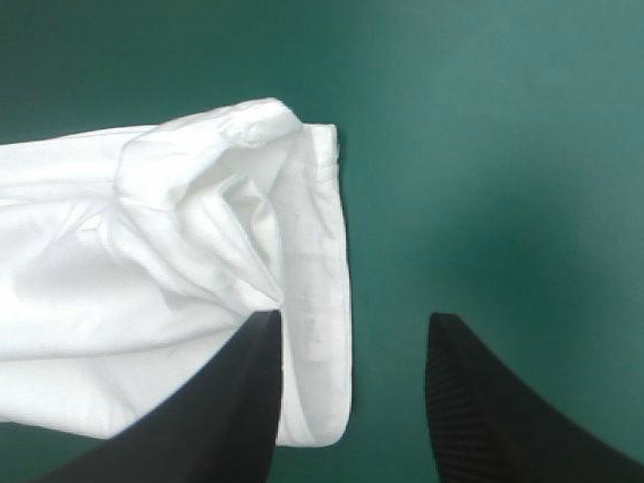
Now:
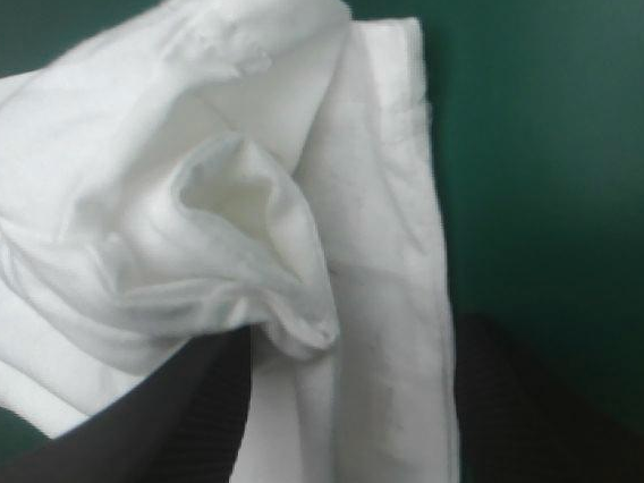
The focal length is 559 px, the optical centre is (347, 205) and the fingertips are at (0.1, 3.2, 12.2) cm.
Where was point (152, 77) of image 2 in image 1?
[212, 140]
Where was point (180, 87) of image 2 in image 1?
[225, 147]
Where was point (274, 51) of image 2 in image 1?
[267, 139]
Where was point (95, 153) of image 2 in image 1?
[180, 169]
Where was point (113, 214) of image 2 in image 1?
[179, 202]
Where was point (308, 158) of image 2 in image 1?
[273, 192]
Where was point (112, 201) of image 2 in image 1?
[181, 195]
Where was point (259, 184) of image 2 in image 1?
[252, 201]
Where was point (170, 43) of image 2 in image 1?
[222, 127]
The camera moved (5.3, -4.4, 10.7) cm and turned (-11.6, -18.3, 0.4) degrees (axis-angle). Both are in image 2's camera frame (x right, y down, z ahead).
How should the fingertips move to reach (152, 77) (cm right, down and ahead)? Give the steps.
In image 1: (212, 140)
Lens distortion: small
Corrected for the turn = (212, 140) rotated by (11.6, 18.3, -0.4) degrees = (391, 24)
Shift in x = 391 − 152 = 239 px
Pixels from centre = 391 − 347 = 44 px
Depth = (focal length × move right − pixels from centre × move ahead) ÷ shift = (559 × 5.3 − 44 × 10.7) ÷ 239 = (2962.7 − 470.8) ÷ 239 = 2491.9 ÷ 239 = 10.4 cm
Right of the camera = (x − centre x) × depth ÷ focal length = (152 − 347) × 10.4 ÷ 559 = -3.6 cm
Down from the camera = (y − centre y) × depth ÷ focal length = (77 − 205) × 10.4 ÷ 559 = -2.4 cm
From the fingertips = (right, down, depth) − fingertips = (-3.6, -2.4, 10.4) − (0.1, 3.2, 12.2) = (-3.7, -5.6, -1.8) cm
If I closed now, would that point be between the fingertips? no
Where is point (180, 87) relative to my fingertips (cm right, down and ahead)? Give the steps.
In image 1: (225, 147)
Lens distortion: small
Corrected for the turn = (225, 147) rotated by (11.6, 18.3, -0.4) degrees = (404, 30)
Shift in x = 404 − 180 = 224 px
Pixels from centre = 404 − 347 = 57 px
Depth = (focal length × move right − pixels from centre × move ahead) ÷ shift = (559 × 5.3 − 57 × 10.7) ÷ 224 = (2962.7 − 609.9) ÷ 224 = 2352.8 ÷ 224 = 10.5 cm
Right of the camera = (x − centre x) × depth ÷ focal length = (180 − 347) × 10.5 ÷ 559 = -3.1 cm
Down from the camera = (y − centre y) × depth ÷ focal length = (87 − 205) × 10.5 ÷ 559 = -2.2 cm
From the fingertips = (right, down, depth) − fingertips = (-3.1, -2.2, 10.5) − (0.1, 3.2, 12.2) = (-3.2, -5.4, -1.7) cm
If I closed now, would that point be between the fingertips? no
